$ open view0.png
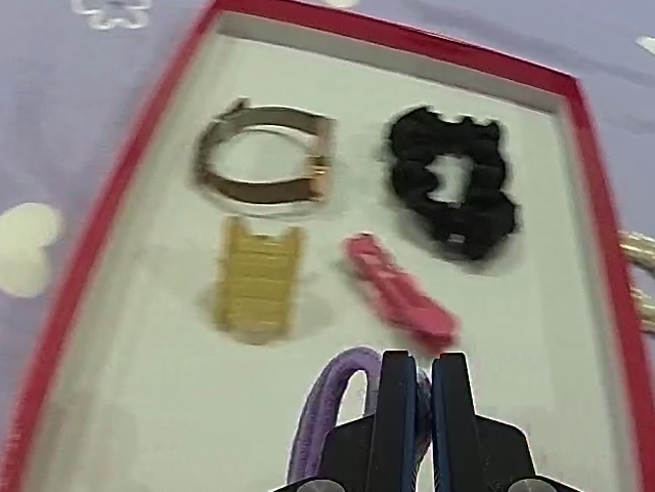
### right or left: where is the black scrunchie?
Right

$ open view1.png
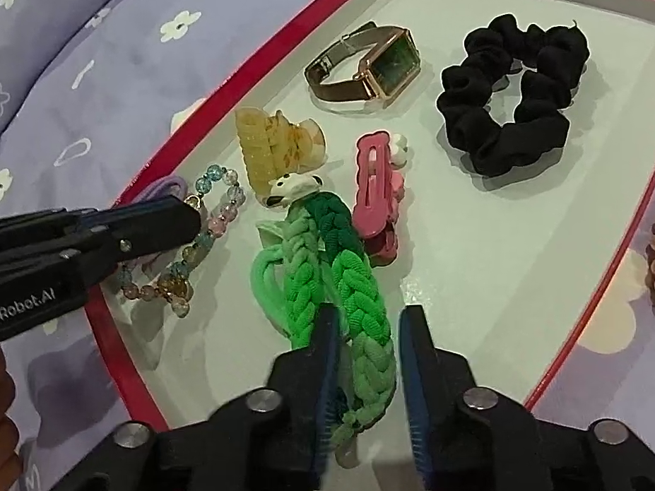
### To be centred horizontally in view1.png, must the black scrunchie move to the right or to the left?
Left

